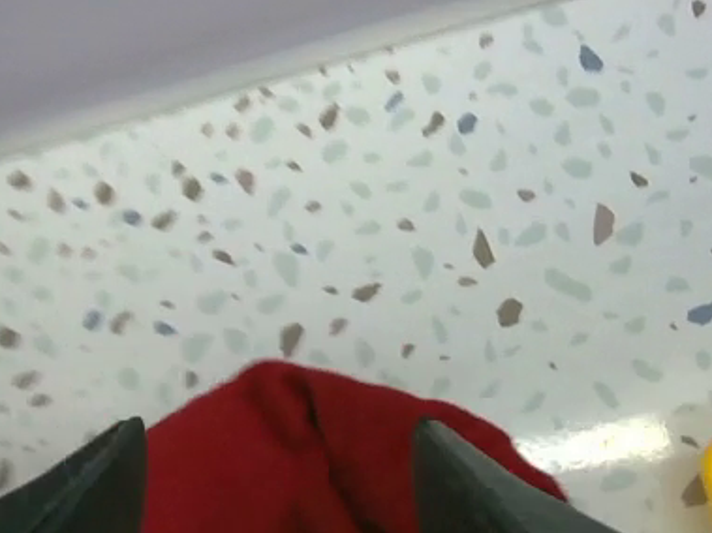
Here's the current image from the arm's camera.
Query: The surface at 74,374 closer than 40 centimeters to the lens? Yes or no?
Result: No
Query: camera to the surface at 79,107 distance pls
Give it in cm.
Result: 57.6
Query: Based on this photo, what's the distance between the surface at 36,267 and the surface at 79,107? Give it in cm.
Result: 13.2
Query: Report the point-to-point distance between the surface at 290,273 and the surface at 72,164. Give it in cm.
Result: 20.2
